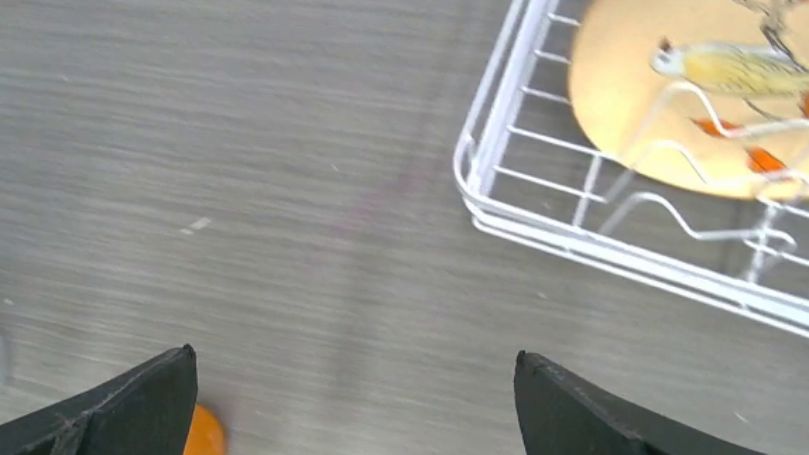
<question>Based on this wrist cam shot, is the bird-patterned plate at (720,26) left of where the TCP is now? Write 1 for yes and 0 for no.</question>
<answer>0</answer>
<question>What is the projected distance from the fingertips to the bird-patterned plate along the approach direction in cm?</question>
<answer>18.9 centimetres in the pointing direction.</answer>
